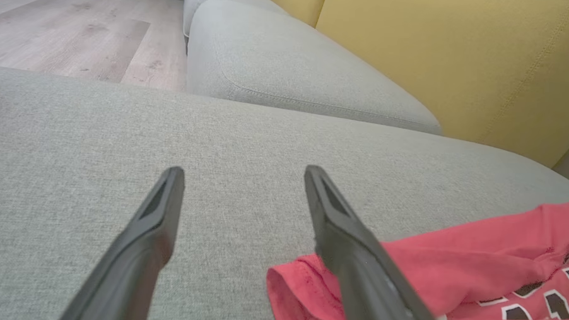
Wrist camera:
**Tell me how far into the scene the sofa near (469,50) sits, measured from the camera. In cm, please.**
79.5 centimeters

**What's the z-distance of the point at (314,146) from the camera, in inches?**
13.1 inches

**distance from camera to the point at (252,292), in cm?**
16.8 centimeters

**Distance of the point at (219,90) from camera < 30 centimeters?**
no

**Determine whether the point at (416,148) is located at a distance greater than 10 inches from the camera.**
yes

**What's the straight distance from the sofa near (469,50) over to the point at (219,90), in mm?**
623 millimeters

